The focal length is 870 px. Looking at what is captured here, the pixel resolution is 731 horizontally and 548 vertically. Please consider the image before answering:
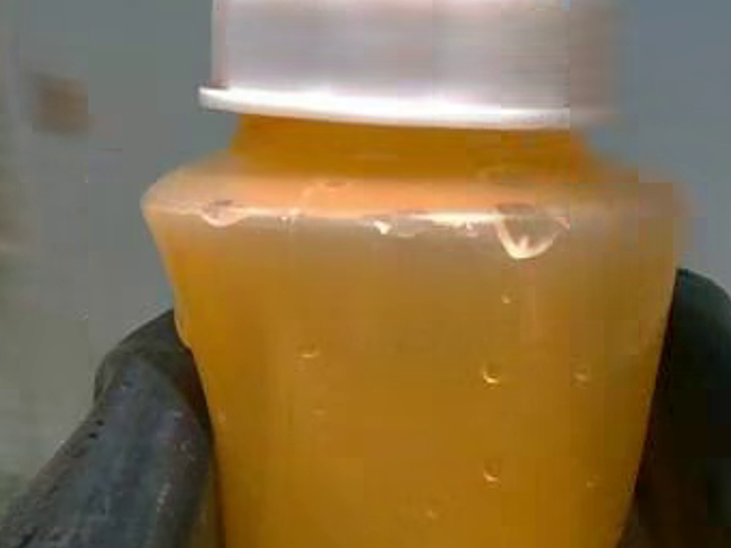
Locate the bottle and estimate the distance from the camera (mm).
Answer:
(418, 413), 64 mm

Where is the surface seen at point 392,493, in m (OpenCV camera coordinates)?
(0.002, 0.017, 0.066)

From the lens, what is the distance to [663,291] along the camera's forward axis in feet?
0.229

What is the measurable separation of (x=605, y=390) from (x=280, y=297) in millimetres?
26

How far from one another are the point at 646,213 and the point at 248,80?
3.4cm

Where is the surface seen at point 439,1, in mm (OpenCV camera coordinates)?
(5, -20, 63)

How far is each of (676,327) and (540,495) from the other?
2.0 centimetres

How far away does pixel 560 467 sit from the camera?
67mm

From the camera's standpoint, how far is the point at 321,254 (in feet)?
0.203

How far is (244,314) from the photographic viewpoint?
6.6 centimetres

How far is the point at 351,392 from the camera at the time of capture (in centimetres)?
6.4

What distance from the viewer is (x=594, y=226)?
62 mm

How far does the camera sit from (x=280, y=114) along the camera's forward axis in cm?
6.7

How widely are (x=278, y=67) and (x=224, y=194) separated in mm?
11

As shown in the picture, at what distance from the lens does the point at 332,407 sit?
2.55 inches
